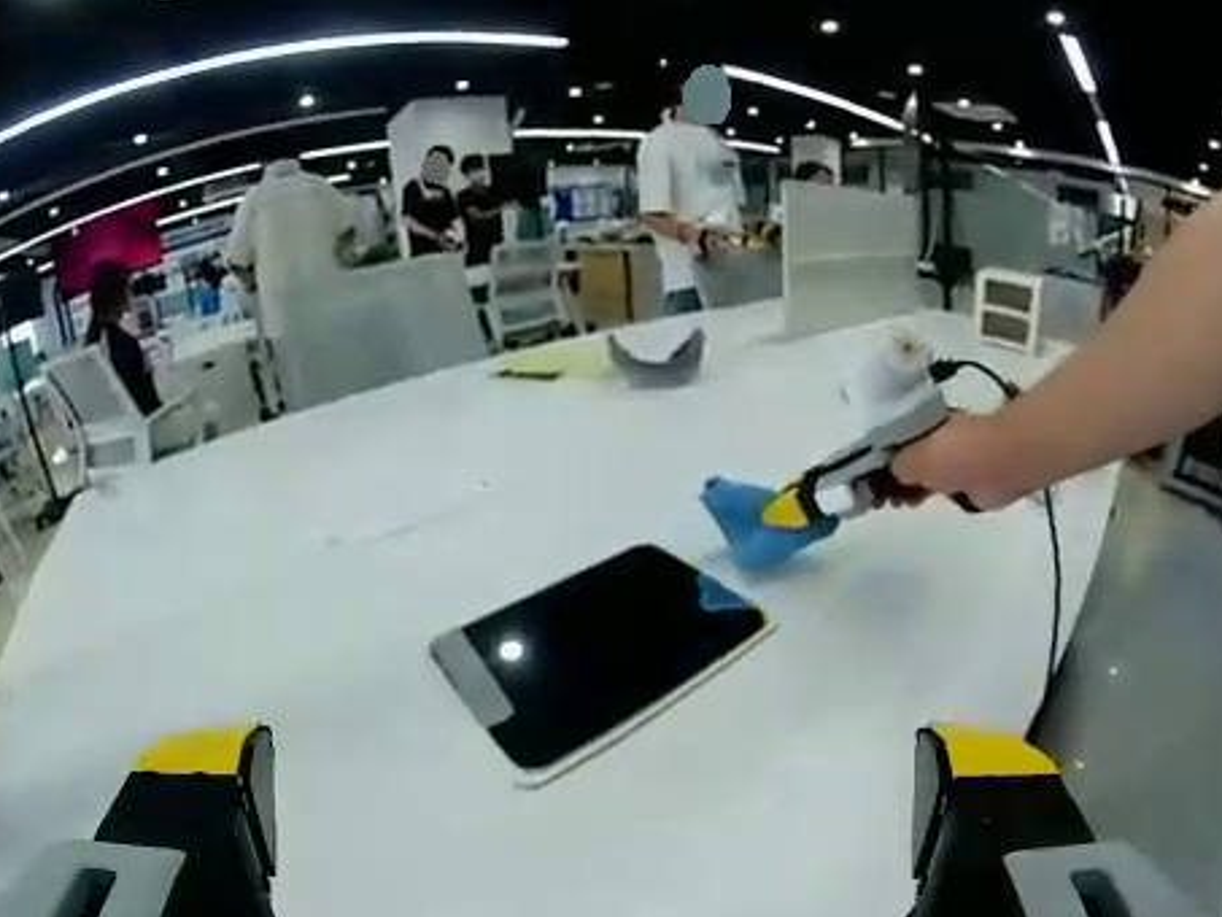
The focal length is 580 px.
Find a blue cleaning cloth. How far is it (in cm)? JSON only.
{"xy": [759, 548], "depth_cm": 47.9}
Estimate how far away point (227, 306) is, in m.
4.77
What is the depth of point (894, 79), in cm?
403.6
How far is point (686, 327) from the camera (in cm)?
141.3
